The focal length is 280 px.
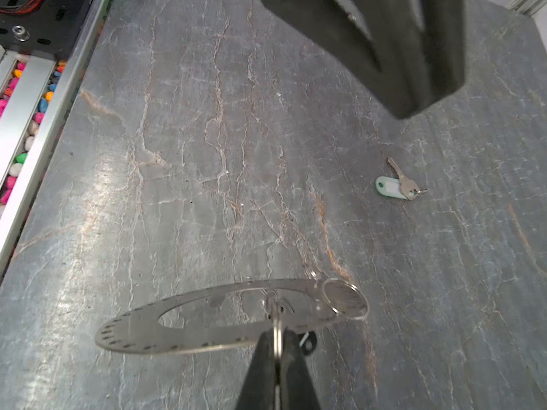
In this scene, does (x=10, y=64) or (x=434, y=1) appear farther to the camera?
(x=10, y=64)

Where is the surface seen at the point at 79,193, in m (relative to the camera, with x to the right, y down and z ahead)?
(-0.162, -0.010, 0.237)

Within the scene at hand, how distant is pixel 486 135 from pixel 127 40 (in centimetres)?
47.4

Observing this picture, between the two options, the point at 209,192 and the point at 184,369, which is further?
the point at 209,192

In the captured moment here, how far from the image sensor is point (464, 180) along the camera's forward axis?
0.357 metres

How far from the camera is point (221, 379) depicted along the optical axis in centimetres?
22.6

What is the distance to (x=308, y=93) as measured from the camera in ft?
1.093

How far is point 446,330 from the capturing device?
289mm

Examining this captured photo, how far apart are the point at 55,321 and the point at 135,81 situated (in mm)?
208

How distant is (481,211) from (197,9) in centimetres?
41.6

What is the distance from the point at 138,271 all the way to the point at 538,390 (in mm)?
403

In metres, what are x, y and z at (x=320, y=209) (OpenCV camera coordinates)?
(0.048, 0.004, 0.291)

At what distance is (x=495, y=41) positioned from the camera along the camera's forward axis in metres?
0.480

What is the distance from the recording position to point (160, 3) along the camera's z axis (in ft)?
1.035

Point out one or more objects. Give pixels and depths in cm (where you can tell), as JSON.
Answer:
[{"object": "white-tagged key", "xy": [398, 184], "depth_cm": 32.5}, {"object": "keyring", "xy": [147, 328]}, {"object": "small split ring", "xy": [278, 332]}, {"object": "tabletop", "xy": [173, 141], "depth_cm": 27.2}]

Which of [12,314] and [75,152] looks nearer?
[12,314]

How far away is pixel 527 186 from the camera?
0.385 meters

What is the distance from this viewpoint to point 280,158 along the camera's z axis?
0.297m
